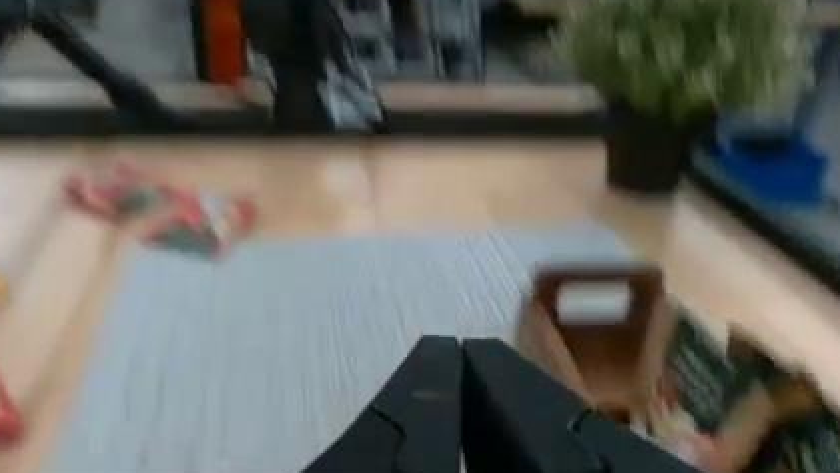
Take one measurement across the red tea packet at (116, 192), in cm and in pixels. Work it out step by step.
Real span ~ 6.6 cm
Opposite edges: (77, 205), (157, 179)
Apparent span = sqrt((157 - 77)**2 + (205 - 179)**2) = 84 px
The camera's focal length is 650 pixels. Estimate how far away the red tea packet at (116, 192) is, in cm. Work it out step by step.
Distance from the camera = focal length * real span / apparent span = 650 * 6.6 / 84 = 51.1 cm
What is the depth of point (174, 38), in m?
2.399
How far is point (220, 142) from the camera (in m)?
0.634
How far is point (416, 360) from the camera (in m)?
0.092
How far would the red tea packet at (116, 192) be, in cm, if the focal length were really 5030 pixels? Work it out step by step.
Distance from the camera = focal length * real span / apparent span = 5030 * 6.6 / 84 = 395.2 cm
